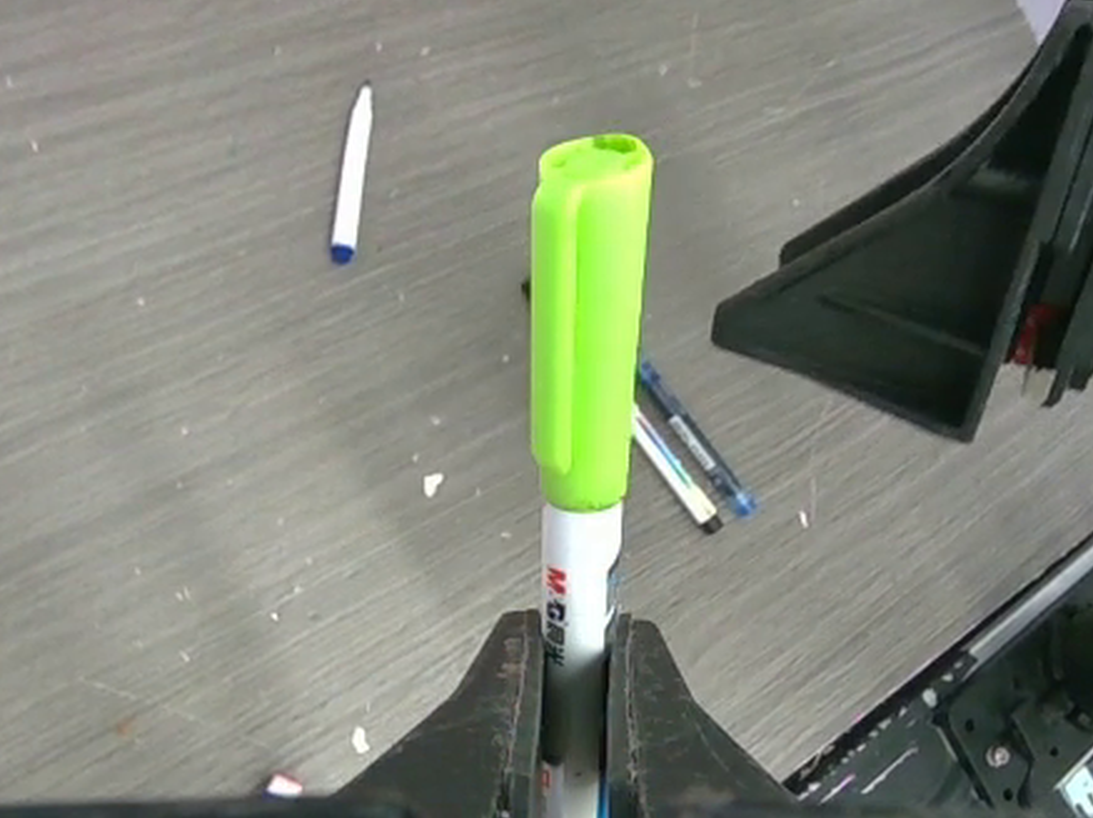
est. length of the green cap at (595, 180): 0.042 metres
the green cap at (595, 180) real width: 0.012 metres
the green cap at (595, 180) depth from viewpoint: 0.097 metres
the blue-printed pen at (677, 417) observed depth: 0.450 metres
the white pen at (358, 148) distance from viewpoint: 0.416 metres
